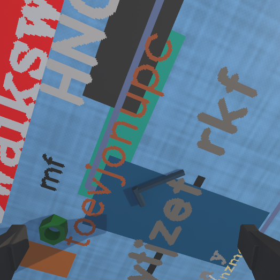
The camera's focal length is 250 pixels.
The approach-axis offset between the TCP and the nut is 1.4 inches.
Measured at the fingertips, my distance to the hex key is 1.6 inches.
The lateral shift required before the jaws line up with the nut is 2.1 inches left.
